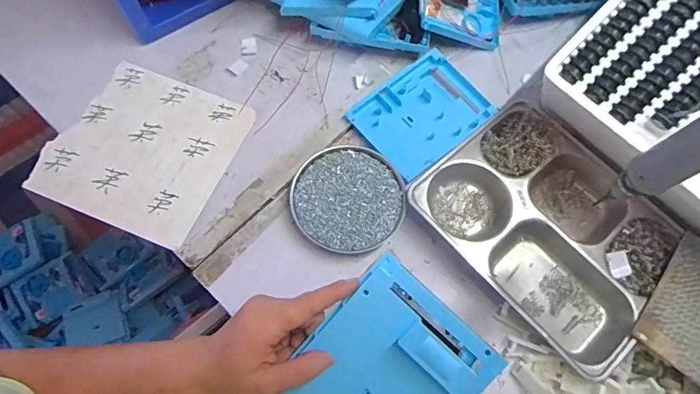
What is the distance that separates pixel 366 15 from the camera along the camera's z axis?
582mm

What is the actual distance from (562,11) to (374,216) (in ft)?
1.351

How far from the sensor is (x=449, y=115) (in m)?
0.587

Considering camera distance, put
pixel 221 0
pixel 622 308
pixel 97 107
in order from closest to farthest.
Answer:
pixel 622 308
pixel 97 107
pixel 221 0

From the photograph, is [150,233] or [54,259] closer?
[150,233]

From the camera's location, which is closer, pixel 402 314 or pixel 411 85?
pixel 402 314

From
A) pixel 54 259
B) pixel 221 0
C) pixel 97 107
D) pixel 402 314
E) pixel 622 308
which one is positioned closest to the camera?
pixel 402 314

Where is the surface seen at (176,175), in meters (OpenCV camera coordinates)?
(-0.217, -0.026, 0.560)

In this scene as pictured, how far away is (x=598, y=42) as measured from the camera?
47.9cm

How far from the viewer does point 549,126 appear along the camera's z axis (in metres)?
0.558

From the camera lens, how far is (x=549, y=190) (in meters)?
0.569

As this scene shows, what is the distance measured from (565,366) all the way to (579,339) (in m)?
0.040

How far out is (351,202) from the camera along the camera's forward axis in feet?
1.787

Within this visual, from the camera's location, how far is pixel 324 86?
60.2 cm

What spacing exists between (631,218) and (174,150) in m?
0.563

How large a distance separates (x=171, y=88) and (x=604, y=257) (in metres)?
0.584

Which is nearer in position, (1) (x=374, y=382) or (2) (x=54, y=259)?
(1) (x=374, y=382)

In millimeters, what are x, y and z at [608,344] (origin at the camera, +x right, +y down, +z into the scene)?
(281, 160, 486)

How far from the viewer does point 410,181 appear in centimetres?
54.9

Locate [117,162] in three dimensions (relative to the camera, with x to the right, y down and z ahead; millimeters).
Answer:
(-293, -44, 565)

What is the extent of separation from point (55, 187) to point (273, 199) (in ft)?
0.887

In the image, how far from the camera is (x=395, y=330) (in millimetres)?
345

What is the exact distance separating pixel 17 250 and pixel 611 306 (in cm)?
123.6
